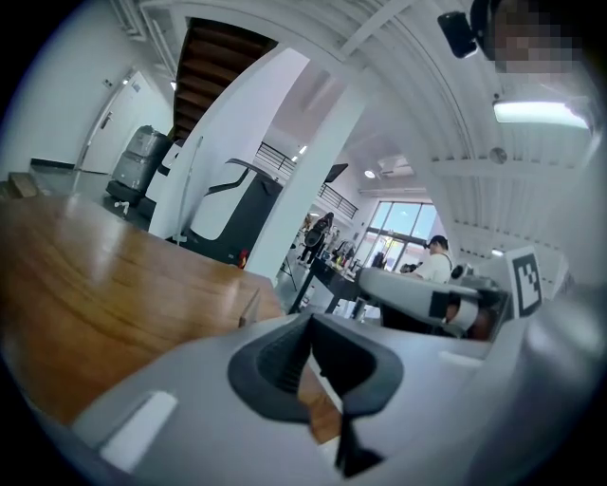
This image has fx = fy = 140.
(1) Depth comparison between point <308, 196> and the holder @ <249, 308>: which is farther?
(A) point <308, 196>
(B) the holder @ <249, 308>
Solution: (A)
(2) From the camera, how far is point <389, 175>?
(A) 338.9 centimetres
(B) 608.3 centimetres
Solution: (B)
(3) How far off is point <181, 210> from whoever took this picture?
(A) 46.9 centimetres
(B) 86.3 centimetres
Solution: (B)
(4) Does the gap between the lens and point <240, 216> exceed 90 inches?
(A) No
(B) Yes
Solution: (A)
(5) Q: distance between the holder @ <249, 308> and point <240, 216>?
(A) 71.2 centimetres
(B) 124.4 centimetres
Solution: (B)
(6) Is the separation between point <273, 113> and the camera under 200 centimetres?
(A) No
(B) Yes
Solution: (A)
